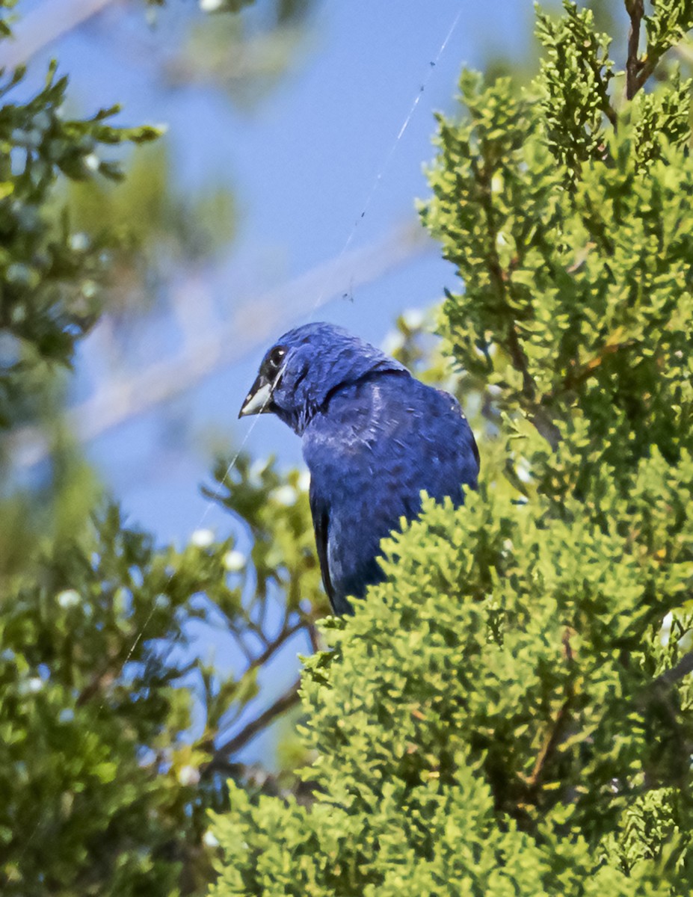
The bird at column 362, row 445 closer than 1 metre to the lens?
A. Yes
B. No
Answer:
A.
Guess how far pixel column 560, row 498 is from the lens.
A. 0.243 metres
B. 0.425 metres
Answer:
B.
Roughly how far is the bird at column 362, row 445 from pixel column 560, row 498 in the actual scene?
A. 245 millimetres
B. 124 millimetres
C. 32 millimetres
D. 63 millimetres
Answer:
B.
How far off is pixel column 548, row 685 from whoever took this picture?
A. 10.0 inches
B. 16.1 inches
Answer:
B.
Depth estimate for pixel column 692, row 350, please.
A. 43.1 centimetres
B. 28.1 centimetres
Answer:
A.
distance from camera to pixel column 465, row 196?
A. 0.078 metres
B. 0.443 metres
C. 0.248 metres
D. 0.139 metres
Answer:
B.
